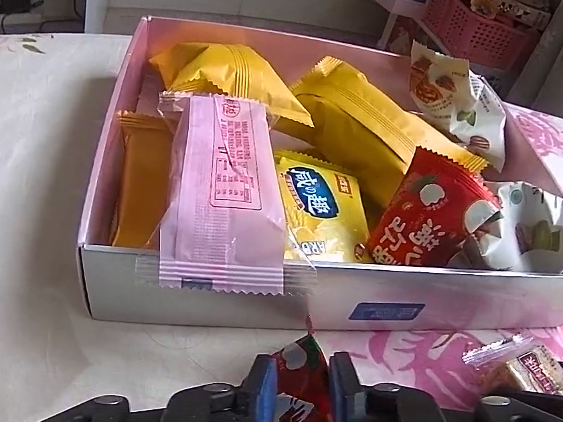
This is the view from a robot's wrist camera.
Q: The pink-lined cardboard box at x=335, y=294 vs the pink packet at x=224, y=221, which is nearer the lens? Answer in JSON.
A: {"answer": "pink packet"}
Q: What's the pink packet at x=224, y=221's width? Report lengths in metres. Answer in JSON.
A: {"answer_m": 0.037}
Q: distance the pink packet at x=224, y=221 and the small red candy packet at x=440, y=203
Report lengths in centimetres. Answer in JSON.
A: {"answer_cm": 10.0}
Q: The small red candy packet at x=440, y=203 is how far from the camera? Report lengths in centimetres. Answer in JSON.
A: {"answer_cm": 21.1}
